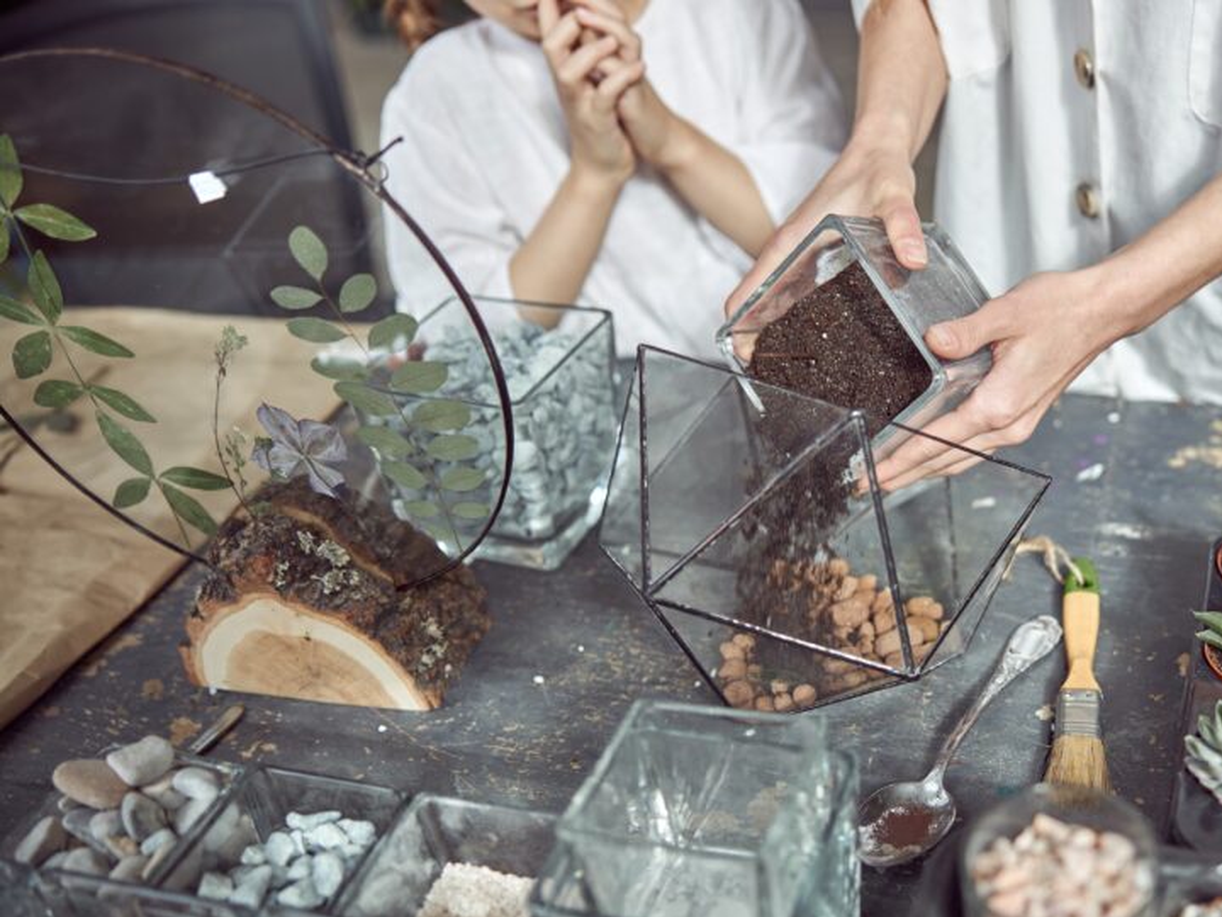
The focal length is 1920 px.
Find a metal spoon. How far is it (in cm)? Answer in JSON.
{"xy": [929, 798], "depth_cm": 96.0}
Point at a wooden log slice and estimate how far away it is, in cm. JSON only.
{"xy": [331, 607], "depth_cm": 101.5}
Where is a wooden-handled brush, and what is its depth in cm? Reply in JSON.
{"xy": [1080, 690], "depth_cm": 100.4}
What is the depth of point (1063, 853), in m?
0.814
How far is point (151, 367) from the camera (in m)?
1.021
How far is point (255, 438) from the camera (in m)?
1.003
